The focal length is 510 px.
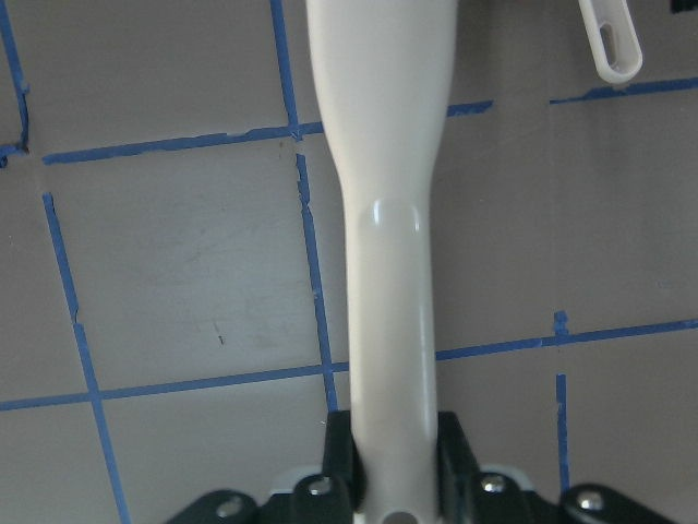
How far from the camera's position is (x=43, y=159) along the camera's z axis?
46.6 cm

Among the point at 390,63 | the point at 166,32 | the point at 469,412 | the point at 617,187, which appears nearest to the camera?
the point at 390,63

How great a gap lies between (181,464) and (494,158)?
44.8 cm

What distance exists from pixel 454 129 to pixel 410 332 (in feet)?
1.255

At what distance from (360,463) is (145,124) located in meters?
0.420

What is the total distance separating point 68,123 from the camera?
18.10 inches

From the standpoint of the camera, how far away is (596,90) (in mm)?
465

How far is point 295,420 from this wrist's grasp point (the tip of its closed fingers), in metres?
0.392

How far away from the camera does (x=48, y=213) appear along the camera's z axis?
477 mm

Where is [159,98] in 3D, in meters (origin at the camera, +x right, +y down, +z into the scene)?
(-0.174, -0.149, 0.457)

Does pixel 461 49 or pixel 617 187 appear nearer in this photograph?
pixel 461 49

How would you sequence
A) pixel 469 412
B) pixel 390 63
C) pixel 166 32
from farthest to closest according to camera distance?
pixel 469 412
pixel 166 32
pixel 390 63

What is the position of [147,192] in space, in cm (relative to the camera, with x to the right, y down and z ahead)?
(-19.2, -6.7, 47.5)

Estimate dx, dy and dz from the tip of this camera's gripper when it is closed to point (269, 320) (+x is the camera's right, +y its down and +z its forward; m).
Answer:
(-0.094, -0.001, 0.345)

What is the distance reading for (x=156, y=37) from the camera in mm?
446

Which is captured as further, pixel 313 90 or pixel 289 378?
pixel 289 378

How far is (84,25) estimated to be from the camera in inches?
17.40

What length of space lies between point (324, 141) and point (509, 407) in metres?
0.334

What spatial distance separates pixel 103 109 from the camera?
45.8cm

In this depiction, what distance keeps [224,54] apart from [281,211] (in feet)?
0.485

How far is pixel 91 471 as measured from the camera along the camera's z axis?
0.538 m

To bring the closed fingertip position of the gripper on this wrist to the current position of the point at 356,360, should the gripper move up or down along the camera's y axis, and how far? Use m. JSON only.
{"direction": "up", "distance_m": 0.033}

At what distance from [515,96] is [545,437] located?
13.91 inches

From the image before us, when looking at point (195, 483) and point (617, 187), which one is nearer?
point (617, 187)

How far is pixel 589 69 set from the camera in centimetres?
46.1

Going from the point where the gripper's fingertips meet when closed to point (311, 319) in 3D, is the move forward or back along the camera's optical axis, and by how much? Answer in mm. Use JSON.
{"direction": "forward", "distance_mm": 346}

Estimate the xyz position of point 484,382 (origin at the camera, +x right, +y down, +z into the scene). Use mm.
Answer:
(138, 124, 527)
